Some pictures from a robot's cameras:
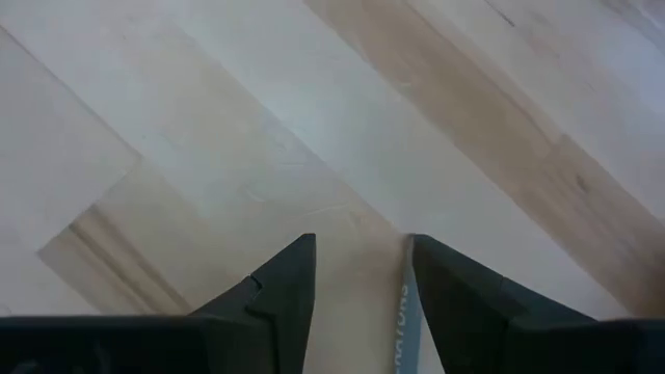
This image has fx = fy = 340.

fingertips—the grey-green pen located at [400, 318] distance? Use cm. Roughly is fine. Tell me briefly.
The grey-green pen located at [400, 318] is 4 centimeters away.
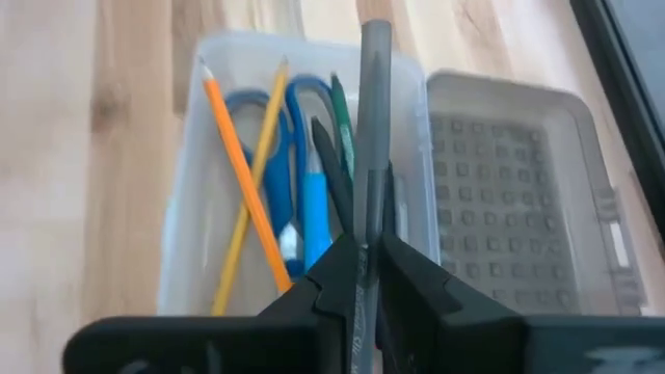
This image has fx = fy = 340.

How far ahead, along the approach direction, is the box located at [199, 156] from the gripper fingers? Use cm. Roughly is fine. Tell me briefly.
10 centimeters or so.
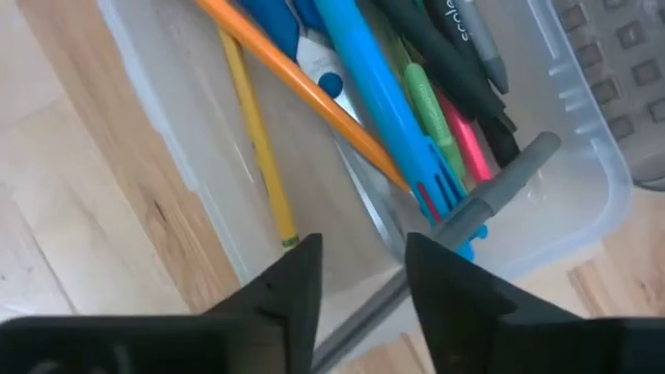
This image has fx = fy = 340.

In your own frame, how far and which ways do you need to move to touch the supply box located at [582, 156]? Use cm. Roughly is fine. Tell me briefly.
Shift 10 centimeters right, 2 centimeters up and 5 centimeters forward.
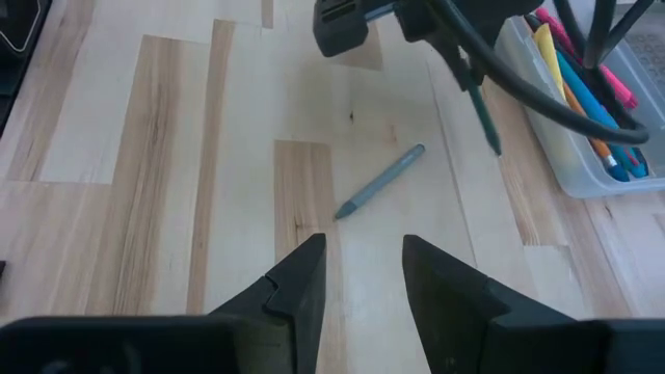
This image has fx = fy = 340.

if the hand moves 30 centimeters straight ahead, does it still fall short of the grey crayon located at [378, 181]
no
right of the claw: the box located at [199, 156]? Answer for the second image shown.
no
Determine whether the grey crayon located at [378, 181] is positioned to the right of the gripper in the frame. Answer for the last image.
yes
